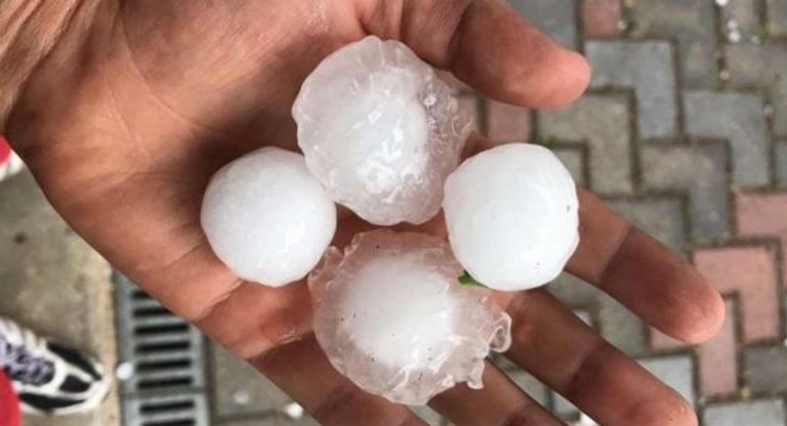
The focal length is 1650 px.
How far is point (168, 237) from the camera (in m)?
1.766
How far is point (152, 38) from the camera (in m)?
1.755
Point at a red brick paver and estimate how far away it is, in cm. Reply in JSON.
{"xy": [719, 359], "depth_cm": 236.7}
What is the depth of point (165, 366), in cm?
219.3
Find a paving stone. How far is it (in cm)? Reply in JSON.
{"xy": [692, 180], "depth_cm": 239.4}
